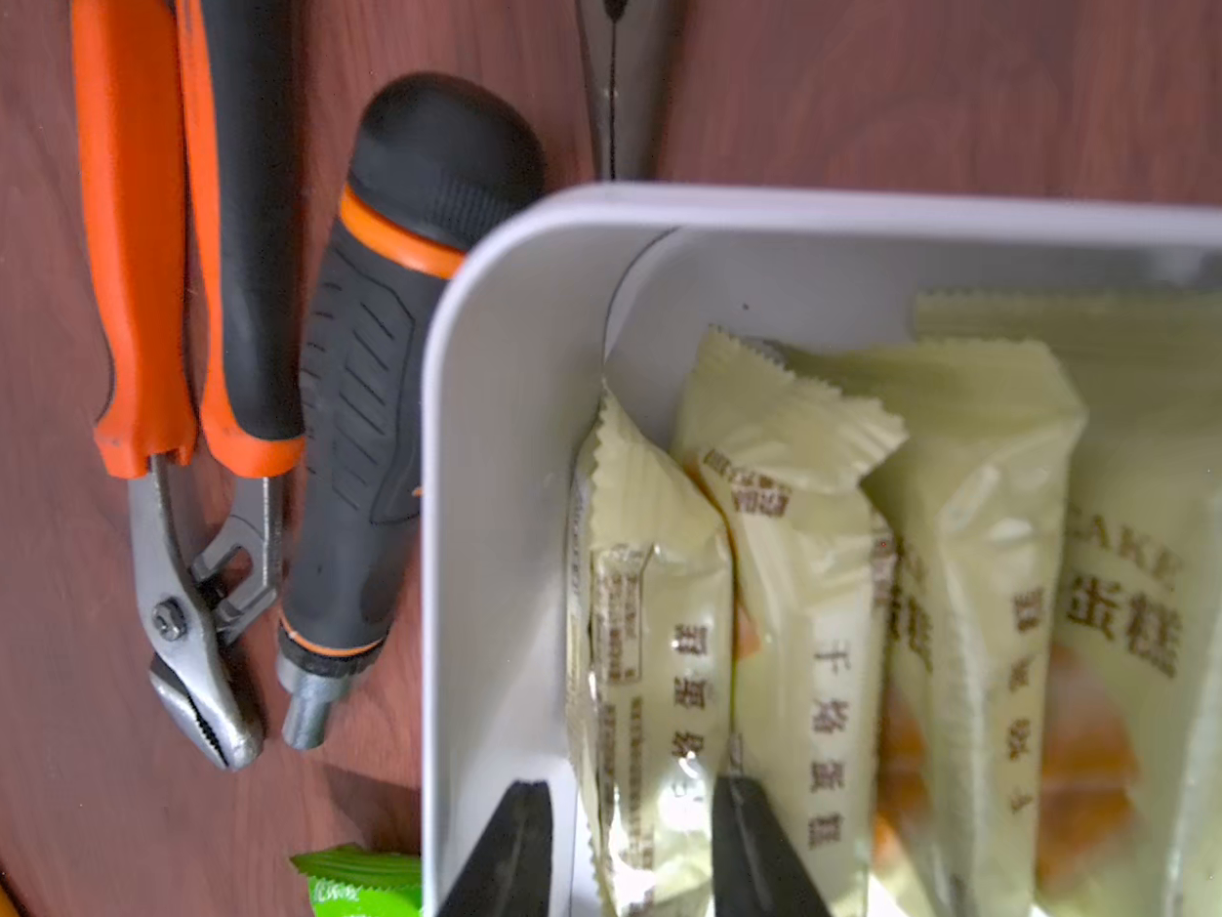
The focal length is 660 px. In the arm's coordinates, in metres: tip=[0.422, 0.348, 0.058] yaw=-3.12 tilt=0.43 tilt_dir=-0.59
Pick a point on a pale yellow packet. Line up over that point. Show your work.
Pale yellow packet: at (781, 444)
Spot straight below the gripper: (647, 827)
Gap right in the picture ≈ 0.014 m
Gap up in the picture ≈ 0.052 m
Picture right, in the arm's axes = (cos(yaw), sin(yaw)) = (cos(-3.12), sin(-3.12)) = (-1.000, -0.022)
Picture up, in the arm's axes = (-sin(yaw), cos(yaw)) = (0.022, -1.000)
Move = gap right × picture right + gap up × picture up = 0.014 × (-1.000, -0.022) + 0.052 × (0.022, -1.000) = (-0.013, -0.052) m
Goal = tip + move = (0.422, 0.348) + (-0.013, -0.052) = (0.409, 0.296) m
Length of the move = √((-0.013)² + (-0.052)²) = 0.054 m
Already lined up (within 0.02 m)? 0.054 ≥ 0.02, so no
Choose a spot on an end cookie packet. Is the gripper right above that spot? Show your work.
End cookie packet: at (976, 660)
Spot straight below the gripper: (647, 827)
Gap right in the picture ≈ 0.040 m
Gap up in the picture ≈ 0.031 m
Picture right, in the arm's axes = (cos(yaw), sin(yaw)) = (cos(-3.12), sin(-3.12)) = (-1.000, -0.022)
Picture up, in the arm's axes = (-sin(yaw), cos(yaw)) = (0.022, -1.000)
Move = gap right × picture right + gap up × picture up = 0.040 × (-1.000, -0.022) + 0.031 × (0.022, -1.000) = (-0.039, -0.032) m
Goal = tip + move = (0.422, 0.348) + (-0.039, -0.032) = (0.383, 0.316) m
Length of the move = √((-0.039)² + (-0.032)²) = 0.050 m
Lined up (within 0.02 m)? 0.050 ≥ 0.02, so no
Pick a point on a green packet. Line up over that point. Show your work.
Green packet: at (365, 888)
Spot straight below the gripper: (647, 827)
Gap right in the picture ≈ -0.089 m
Gap up in the picture ≈ -0.069 m
Picture right, in the arm's axes = (cos(yaw), sin(yaw)) = (cos(-3.12), sin(-3.12)) = (-1.000, -0.022)
Picture up, in the arm's axes = (-sin(yaw), cos(yaw)) = (0.022, -1.000)
Move = gap right × picture right + gap up × picture up = -0.089 × (-1.000, -0.022) + (-0.069) × (0.022, -1.000) = (0.087, 0.071) m
Goal = tip + move = (0.422, 0.348) + (0.087, 0.071) = (0.509, 0.419) m
Length of the move = √(0.087² + 0.071²) = 0.112 m
Already lined up (within 0.02 m)? 0.112 ≥ 0.02, so no
